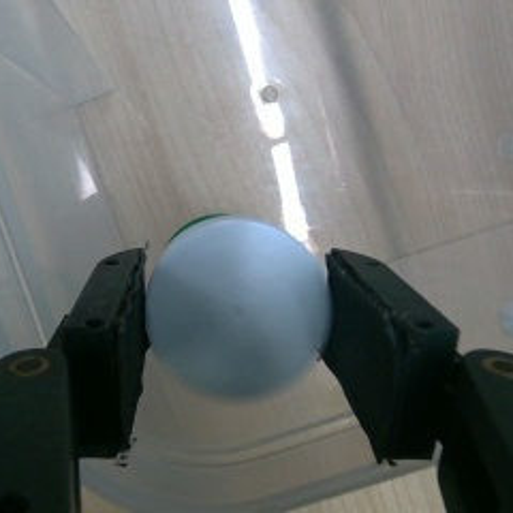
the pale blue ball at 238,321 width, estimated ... 1.4 inches
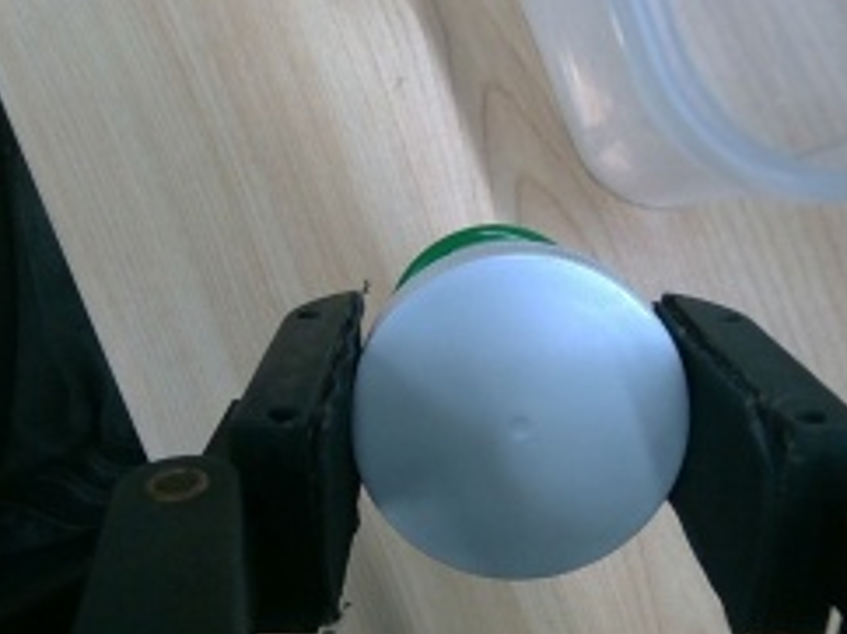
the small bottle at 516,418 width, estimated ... 1.5 inches
